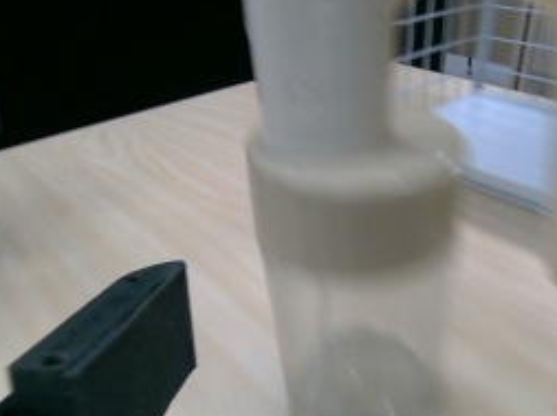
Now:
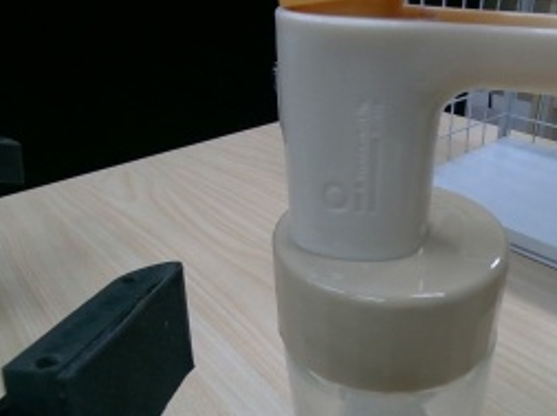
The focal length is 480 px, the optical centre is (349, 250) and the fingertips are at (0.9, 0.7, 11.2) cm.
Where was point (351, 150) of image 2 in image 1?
[310, 46]
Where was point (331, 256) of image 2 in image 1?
[298, 154]
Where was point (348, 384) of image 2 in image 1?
[320, 271]
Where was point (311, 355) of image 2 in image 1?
[286, 248]
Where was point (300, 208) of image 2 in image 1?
[269, 109]
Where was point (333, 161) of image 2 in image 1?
[295, 58]
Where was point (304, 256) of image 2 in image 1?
[275, 156]
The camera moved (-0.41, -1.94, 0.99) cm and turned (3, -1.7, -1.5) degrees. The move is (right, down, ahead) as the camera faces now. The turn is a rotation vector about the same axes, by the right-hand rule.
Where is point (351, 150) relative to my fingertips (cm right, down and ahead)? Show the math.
Match in image 1: (310, 46)
Lens distortion: small
Corrected for the turn = (310, 46) rotated by (-3, 1.7, 1.5) degrees = (330, 75)
Parallax in y = 75 - 150 = -75 px
Pixels from centre = 75 - 250 = -175 px
Depth = (focal length × move down - pixels from centre × move ahead) / parallax = (480 × (-1.94) - (-175) × 0.99) / (-75) = (-931.2 - (-173.25)) / (-75) = -757.95 / (-75) = 10.1 cm
Right of the camera = (x - centre x) × depth / focal length = (351 - 349) × 10.1 / 480 = 0.0 cm
Down from the camera = (y - centre y) × depth / focal length = (150 - 250) × 10.1 / 480 = -2.1 cm
From the fingertips = (right, down, depth) - fingertips = (0.0, -2.1, 10.1) - (0.9, 0.7, 11.2) = (-0.9, -2.8, -1.1) cm
Between the fingers? no
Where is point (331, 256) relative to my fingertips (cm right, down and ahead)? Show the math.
Match in image 1: (298, 154)
Lens distortion: small
Corrected for the turn = (298, 154) rotated by (-3, 1.7, 1.5) degrees = (315, 179)
Parallax in y = 179 - 256 = -77 px
Pixels from centre = 179 - 250 = -71 px
Depth = (focal length × move down - pixels from centre × move ahead) / parallax = (480 × (-1.94) - (-71) × 0.99) / (-77) = (-931.2 - (-70.29)) / (-77) = -860.91 / (-77) = 11.2 cm
Right of the camera = (x - centre x) × depth / focal length = (331 - 349) × 11.2 / 480 = -0.4 cm
Down from the camera = (y - centre y) × depth / focal length = (256 - 250) × 11.2 / 480 = 0.1 cm
From the fingertips = (right, down, depth) - fingertips = (-0.4, 0.1, 11.2) - (0.9, 0.7, 11.2) = (-1.3, -0.6, 0.0) cm
Between the fingers? yes
